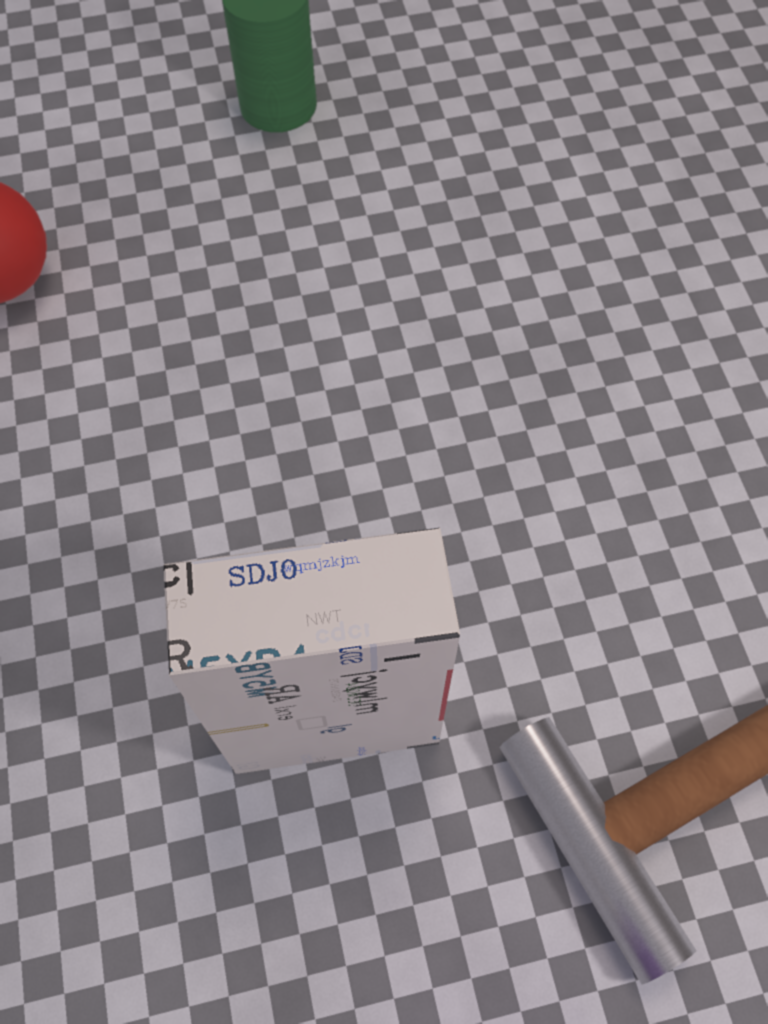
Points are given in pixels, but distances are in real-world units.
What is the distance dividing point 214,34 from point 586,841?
0.564m

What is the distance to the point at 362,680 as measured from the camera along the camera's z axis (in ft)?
1.158

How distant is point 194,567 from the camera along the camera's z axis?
1.092ft

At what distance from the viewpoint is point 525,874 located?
437 millimetres

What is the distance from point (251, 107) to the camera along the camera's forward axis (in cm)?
62.1

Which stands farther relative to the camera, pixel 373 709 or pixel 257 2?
pixel 257 2

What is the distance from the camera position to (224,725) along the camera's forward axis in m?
0.380

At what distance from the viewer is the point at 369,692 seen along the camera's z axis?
368 mm

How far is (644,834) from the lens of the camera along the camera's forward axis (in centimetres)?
42.2

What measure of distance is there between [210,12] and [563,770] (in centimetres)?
55.6

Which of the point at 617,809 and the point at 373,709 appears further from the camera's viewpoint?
the point at 617,809

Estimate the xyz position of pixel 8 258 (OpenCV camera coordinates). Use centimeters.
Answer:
(-20.1, -13.6, 53.3)

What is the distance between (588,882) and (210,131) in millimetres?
493

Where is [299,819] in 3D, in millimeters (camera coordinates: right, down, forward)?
(-38, 138, 447)

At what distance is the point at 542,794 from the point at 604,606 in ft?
0.345

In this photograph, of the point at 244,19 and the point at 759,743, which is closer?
the point at 759,743

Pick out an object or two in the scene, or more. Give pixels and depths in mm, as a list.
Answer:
- cylinder [272,62]: 586 mm

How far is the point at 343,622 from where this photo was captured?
1.063 ft
